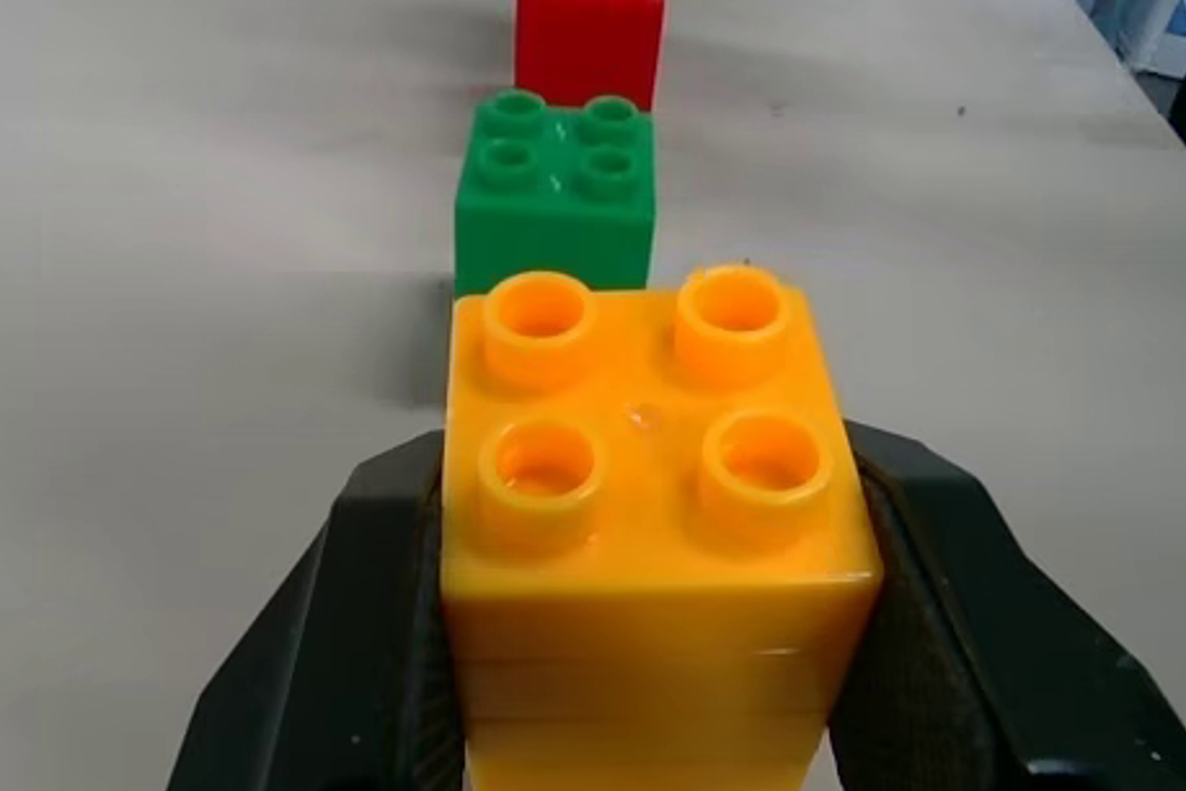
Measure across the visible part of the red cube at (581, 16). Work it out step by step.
Real size ≈ 3.1 cm
Endpoints: (518, 12), (663, 22)
Apparent size = sqrt((663 - 518)^2 + (22 - 12)^2) = 145 px
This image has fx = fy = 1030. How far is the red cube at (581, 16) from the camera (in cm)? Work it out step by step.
Distance from the camera = focal length * real size / apparent size = 1030 * 3.1 / 145 = 22.0 cm
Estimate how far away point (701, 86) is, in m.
0.259
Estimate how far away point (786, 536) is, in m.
0.073
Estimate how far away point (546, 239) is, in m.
0.166
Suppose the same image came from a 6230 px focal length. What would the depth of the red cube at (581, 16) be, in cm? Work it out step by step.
Distance from the camera = focal length * real size / apparent size = 6230 * 3.1 / 145 = 133.2 cm
